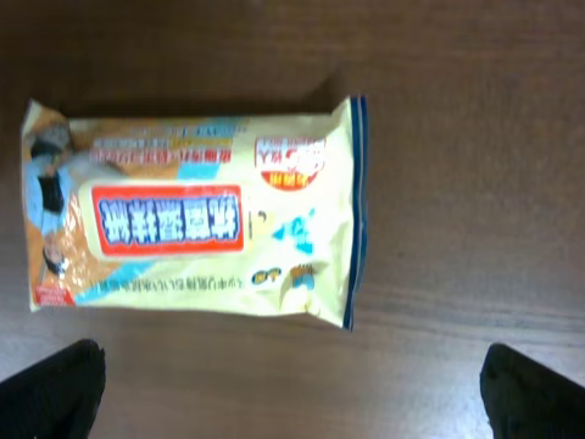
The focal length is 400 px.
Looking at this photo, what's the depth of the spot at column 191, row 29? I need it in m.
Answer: 0.248 m
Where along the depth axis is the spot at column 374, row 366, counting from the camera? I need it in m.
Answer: 0.266 m
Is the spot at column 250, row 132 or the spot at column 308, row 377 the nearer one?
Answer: the spot at column 250, row 132
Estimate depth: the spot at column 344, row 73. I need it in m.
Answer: 0.244 m
